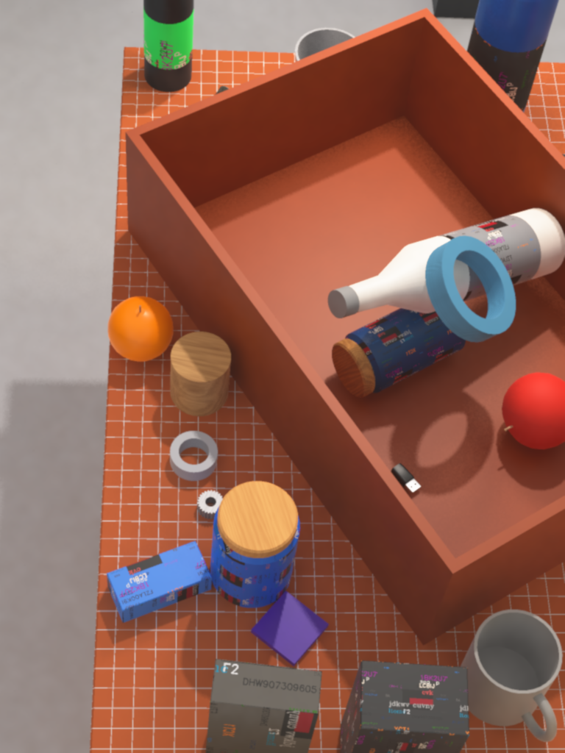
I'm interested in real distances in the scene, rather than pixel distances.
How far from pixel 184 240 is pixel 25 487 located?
0.775 m

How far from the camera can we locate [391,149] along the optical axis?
178.7cm

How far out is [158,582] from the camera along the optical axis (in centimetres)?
142.3

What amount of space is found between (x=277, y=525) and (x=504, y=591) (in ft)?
0.853

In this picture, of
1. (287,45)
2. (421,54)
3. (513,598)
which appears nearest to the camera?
(513,598)

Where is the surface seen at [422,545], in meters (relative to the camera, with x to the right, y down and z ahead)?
(0.129, 0.155, 1.331)

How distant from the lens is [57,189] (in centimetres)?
250.2

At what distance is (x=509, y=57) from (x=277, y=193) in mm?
314

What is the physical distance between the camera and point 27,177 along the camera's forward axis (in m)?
2.511

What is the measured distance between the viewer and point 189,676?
1.406 metres

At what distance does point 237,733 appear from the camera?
1.277 m

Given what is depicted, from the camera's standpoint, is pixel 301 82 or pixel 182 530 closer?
pixel 182 530

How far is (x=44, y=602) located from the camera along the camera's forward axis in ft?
6.860

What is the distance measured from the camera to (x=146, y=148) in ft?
5.053

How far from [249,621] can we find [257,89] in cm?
58.7

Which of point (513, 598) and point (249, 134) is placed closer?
point (513, 598)

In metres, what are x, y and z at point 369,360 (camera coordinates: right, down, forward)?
(0.093, -0.017, 1.541)

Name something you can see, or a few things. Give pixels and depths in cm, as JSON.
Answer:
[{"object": "box", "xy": [159, 581], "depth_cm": 142.4}, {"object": "tile", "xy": [289, 628], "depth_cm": 143.3}]
